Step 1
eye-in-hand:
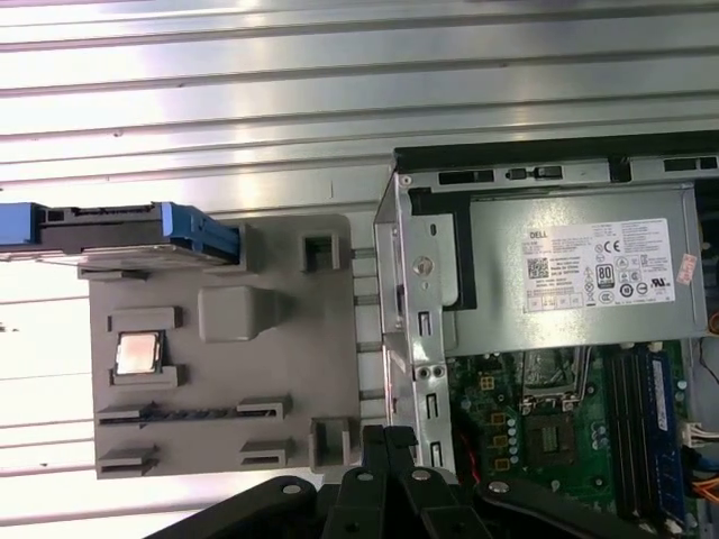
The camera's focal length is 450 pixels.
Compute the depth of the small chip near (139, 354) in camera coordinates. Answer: about 35.4 cm
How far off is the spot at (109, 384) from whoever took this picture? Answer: about 35.1 cm
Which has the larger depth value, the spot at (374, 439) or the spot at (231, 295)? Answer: the spot at (231, 295)
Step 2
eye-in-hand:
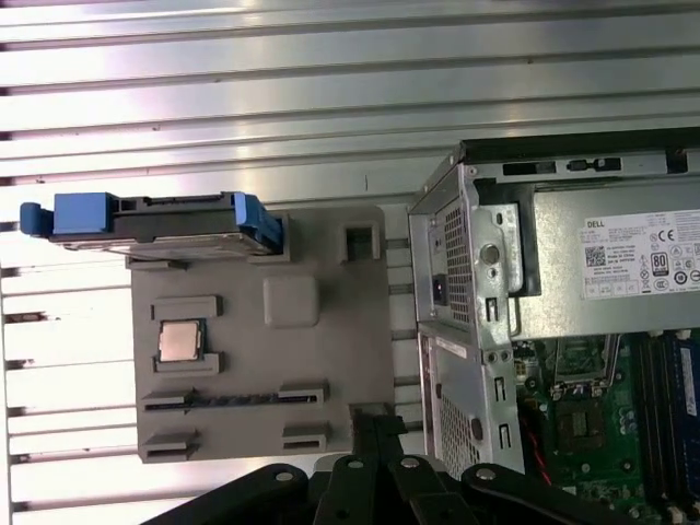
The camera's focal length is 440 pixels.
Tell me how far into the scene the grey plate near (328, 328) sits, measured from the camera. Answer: about 36.9 cm
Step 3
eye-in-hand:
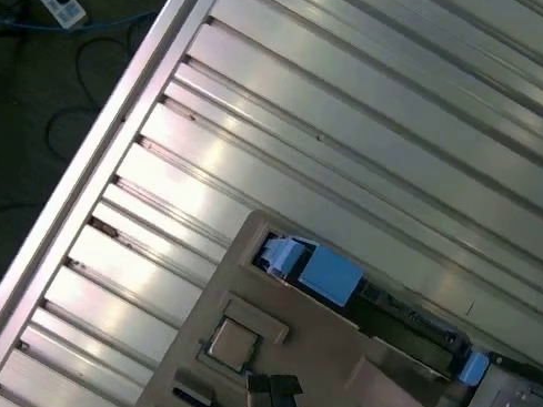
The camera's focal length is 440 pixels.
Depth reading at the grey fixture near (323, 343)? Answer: about 36.2 cm
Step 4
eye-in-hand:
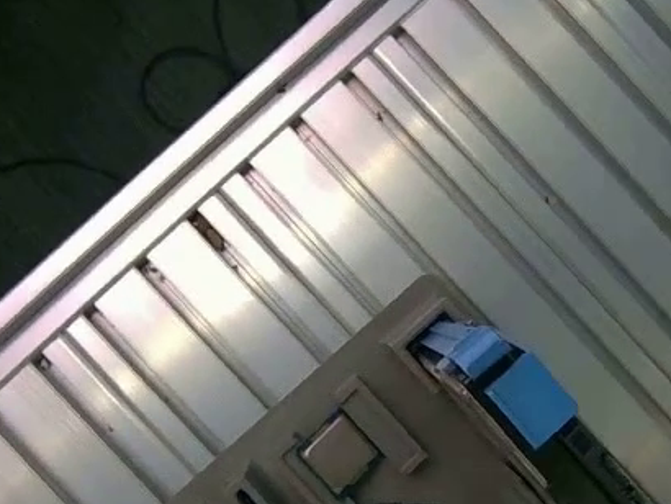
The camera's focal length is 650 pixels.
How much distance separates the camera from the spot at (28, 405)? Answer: about 37.1 cm
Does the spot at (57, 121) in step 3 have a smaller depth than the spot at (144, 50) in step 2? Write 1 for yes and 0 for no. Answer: 0
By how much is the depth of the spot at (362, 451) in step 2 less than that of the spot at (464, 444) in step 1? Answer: 22.3 cm
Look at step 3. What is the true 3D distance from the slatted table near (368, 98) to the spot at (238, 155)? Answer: about 12.3 cm
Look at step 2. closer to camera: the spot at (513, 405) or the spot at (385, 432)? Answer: the spot at (385, 432)
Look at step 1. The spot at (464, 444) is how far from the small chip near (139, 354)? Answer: about 26.9 cm
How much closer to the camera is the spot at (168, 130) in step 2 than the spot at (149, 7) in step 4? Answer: 86.9 cm
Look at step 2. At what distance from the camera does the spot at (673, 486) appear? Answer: about 35.2 cm
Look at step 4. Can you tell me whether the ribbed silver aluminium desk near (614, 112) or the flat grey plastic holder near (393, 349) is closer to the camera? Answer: the flat grey plastic holder
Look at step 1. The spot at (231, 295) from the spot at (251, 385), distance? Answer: about 15.8 cm
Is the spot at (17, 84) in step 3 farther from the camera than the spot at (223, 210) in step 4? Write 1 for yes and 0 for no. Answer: 1
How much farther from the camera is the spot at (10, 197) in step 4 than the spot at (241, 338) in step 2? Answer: 86.4 cm
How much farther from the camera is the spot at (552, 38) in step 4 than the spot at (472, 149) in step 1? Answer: 17.2 cm
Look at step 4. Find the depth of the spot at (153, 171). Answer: about 37.9 cm
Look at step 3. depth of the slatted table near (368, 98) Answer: about 39.1 cm
